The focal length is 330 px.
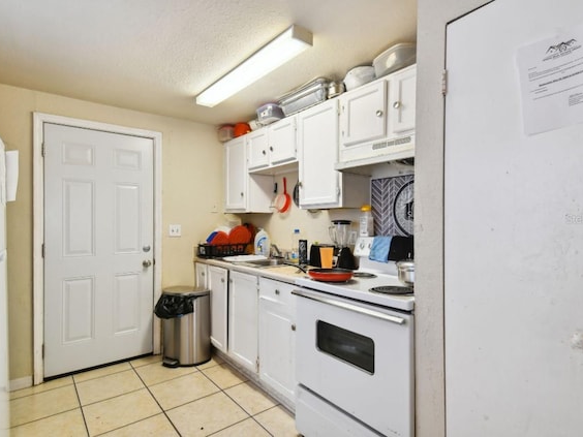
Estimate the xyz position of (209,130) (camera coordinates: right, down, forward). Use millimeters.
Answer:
(-884, -945, 3503)

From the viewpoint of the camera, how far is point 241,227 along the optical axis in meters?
3.49

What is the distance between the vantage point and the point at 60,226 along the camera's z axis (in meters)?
2.68

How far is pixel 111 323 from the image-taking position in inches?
114

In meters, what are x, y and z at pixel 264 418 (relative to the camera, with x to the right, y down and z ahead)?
(-0.18, 1.30, 2.11)

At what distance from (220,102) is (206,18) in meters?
1.14

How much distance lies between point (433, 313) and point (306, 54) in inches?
64.4

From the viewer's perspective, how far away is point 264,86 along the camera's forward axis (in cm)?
247

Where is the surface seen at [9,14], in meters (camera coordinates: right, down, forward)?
(-1.40, -1.01, 1.61)

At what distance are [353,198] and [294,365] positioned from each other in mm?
1170

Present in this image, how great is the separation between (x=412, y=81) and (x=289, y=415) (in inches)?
86.1

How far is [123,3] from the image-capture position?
155 centimetres

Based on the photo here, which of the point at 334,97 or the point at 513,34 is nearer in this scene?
the point at 513,34

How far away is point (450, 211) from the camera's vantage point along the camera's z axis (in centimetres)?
121

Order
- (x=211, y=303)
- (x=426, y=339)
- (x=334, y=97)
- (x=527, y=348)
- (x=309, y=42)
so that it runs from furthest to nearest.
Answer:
(x=211, y=303) → (x=334, y=97) → (x=309, y=42) → (x=426, y=339) → (x=527, y=348)

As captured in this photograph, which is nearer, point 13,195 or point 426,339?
point 426,339

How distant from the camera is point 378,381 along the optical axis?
1.46 metres

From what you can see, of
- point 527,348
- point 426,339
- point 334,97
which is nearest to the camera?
point 527,348

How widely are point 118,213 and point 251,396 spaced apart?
1934 millimetres

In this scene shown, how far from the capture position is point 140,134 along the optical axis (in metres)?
3.05

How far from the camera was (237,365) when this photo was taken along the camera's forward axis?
278cm

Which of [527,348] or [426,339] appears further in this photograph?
[426,339]

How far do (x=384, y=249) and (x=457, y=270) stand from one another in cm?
88
